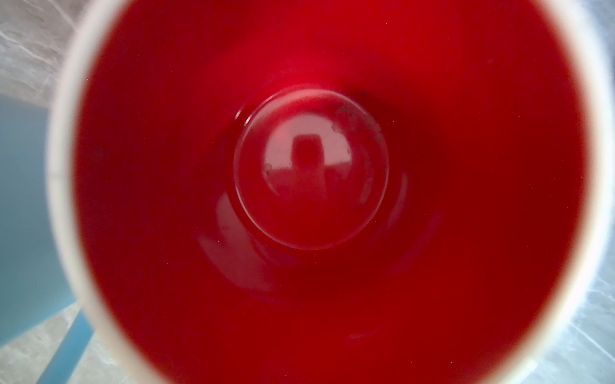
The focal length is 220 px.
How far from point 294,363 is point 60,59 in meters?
0.21

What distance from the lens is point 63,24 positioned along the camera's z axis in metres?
0.14

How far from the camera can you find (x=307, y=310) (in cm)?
7.7

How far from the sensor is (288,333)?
0.07 metres

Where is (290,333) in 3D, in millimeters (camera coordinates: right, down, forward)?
(-3, 42, 67)

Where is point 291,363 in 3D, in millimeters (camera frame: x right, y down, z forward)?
(-2, 44, 58)

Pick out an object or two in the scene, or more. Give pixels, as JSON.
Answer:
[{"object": "blurred light blue mug", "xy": [23, 199]}]

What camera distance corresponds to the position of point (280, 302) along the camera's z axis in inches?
3.09

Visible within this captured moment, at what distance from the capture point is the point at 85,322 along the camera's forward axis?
0.322 ft

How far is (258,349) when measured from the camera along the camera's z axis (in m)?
0.06

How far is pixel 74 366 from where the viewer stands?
9.0 cm

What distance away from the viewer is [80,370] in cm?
14.5
